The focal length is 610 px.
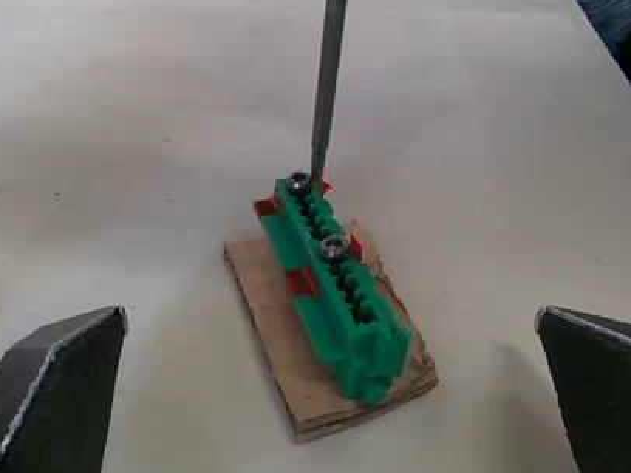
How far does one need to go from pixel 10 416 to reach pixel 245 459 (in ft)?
0.129

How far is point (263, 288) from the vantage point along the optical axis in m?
0.116

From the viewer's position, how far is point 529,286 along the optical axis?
0.396 ft

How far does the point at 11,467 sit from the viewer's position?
57 mm

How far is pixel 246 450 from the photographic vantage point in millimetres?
91

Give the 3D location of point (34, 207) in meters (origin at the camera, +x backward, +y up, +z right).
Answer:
(-0.135, 0.006, -0.063)

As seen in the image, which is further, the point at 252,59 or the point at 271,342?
the point at 252,59

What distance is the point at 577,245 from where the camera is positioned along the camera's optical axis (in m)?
0.132

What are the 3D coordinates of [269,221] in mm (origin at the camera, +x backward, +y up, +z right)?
(-115, 3, -9)

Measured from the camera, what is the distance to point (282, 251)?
11.0 cm

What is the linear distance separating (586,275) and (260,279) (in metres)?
0.065

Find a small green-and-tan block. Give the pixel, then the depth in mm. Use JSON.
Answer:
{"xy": [334, 299], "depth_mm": 96}

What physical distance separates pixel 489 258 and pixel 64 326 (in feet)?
0.271

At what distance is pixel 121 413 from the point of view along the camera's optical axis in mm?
96

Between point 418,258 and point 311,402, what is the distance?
0.042 metres

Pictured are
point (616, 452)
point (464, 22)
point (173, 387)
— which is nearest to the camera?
point (616, 452)

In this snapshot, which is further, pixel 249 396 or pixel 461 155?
pixel 461 155

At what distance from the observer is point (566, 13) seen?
0.237 meters
